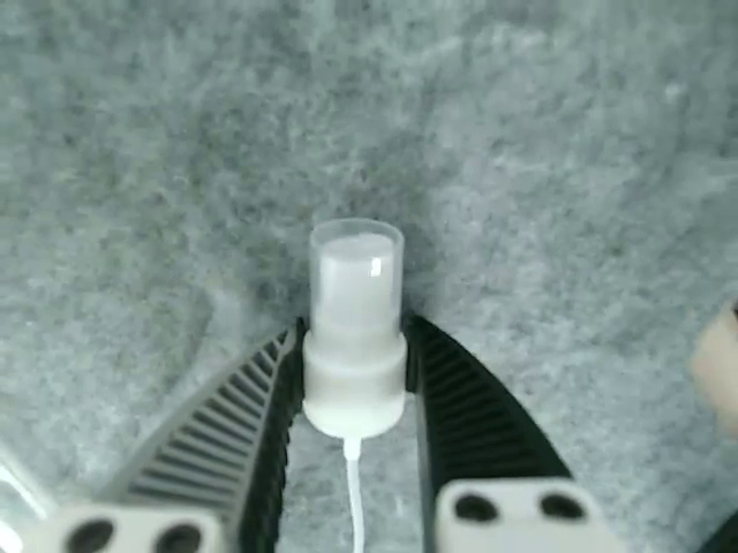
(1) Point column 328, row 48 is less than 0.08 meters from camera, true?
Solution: no
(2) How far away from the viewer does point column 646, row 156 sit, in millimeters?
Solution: 113
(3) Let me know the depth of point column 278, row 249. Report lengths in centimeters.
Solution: 12.4
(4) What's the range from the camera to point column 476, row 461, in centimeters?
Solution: 8.5
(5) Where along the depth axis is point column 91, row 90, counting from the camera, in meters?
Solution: 0.111
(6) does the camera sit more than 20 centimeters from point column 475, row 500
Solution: no
